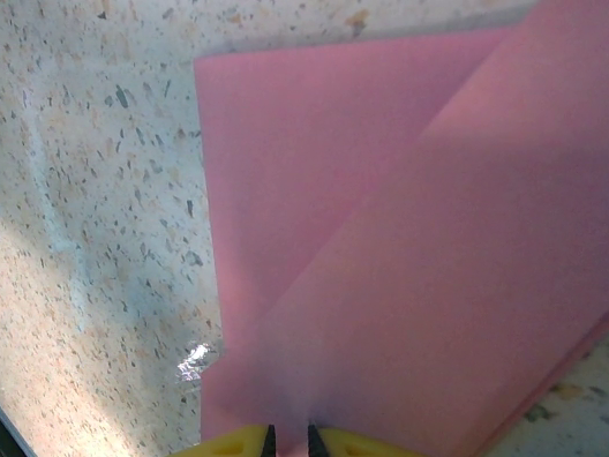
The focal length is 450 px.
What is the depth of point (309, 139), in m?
0.068
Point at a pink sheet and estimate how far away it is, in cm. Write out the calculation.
Location: (423, 256)
Endpoints: (426, 38), (432, 454)
Size in pixels = √((432 − 426)² + (454 − 38)²) = 416 px
Actual size ≈ 6.0 cm
Distance from the camera = focal length × actual size ÷ size in pixels = 450 × 6.0 ÷ 416 = 6.5 cm
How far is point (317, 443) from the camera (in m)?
0.082
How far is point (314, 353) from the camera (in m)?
0.084
